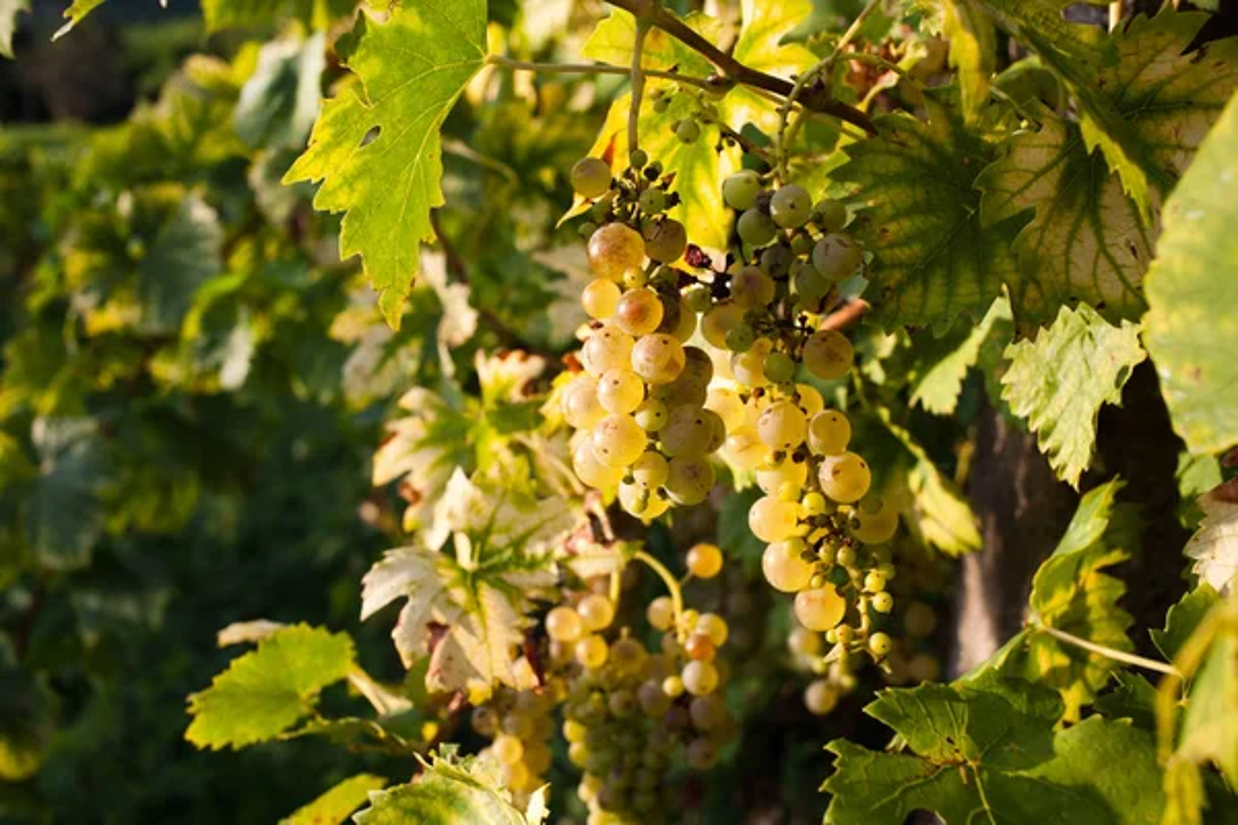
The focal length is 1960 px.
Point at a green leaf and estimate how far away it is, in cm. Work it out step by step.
Position in the image: (927, 219)
Edges: (904, 114), (948, 326)
Apparent size = sqrt((948 - 904)^2 + (326 - 114)^2) = 217 px
Actual size ≈ 7.0 cm
Distance = focal length * actual size / apparent size = 1960 * 7.0 / 217 = 63.2 cm
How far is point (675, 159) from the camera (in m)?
0.723
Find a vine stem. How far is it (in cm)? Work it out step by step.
Position in the image: (591, 71)
Edges: (485, 60), (708, 81)
Apparent size = sqrt((708 - 485)^2 + (81 - 60)^2) = 224 px
Actual size ≈ 7.4 cm
Distance = focal length * actual size / apparent size = 1960 * 7.4 / 224 = 64.8 cm
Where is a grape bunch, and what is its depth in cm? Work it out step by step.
Position in the image: (640, 351)
Edges: (636, 153), (653, 516)
Apparent size = sqrt((653 - 636)^2 + (516 - 153)^2) = 363 px
Actual size ≈ 11.5 cm
Distance = focal length * actual size / apparent size = 1960 * 11.5 / 363 = 62.1 cm
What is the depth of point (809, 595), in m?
0.630
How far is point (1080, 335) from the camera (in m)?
0.672
